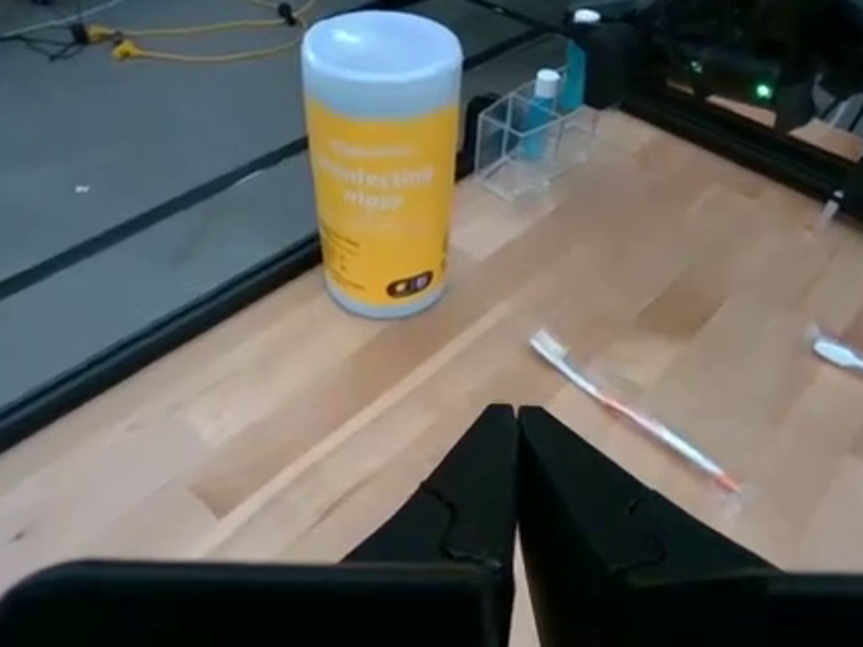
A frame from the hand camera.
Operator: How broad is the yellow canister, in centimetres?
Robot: About 10.3cm, judging by the image.
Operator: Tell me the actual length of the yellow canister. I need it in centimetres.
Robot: Around 23.0cm long.
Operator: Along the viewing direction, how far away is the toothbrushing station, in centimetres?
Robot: About 68.8cm from the camera.
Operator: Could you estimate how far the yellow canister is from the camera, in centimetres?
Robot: The yellow canister sits about 44.0cm away.
